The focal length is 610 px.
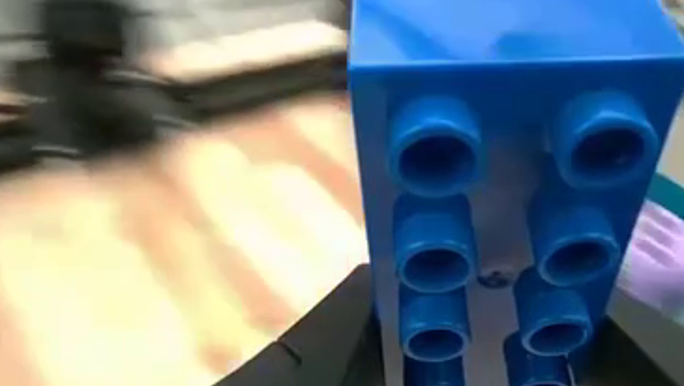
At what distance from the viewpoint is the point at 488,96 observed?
2.40 inches

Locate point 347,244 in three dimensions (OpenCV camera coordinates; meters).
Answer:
(0.007, 0.045, 0.543)

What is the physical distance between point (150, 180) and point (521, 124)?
57.8 centimetres

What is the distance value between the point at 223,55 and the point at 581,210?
77.9 cm

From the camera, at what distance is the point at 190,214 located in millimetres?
568

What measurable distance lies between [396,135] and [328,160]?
587 mm

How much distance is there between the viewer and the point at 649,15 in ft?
0.200

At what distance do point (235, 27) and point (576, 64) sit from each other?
3.251 metres

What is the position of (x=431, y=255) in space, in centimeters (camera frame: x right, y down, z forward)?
(1.1, 0.8, 7.5)

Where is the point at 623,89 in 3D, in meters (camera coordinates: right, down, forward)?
(0.029, -0.011, 0.059)

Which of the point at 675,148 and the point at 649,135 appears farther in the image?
the point at 675,148

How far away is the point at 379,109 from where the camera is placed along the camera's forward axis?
0.208 feet

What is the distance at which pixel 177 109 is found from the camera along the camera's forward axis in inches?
26.28

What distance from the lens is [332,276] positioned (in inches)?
20.17

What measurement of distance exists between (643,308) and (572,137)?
0.129 ft

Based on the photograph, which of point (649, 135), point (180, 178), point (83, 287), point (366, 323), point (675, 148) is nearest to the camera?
point (649, 135)

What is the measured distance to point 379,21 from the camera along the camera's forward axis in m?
0.065

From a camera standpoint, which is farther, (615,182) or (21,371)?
(21,371)

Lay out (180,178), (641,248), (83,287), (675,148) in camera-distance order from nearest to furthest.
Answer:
(641,248) → (83,287) → (180,178) → (675,148)

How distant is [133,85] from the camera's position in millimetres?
624

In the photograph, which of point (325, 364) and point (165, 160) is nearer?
point (325, 364)

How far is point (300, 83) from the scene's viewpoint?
0.750m

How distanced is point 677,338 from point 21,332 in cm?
47.4
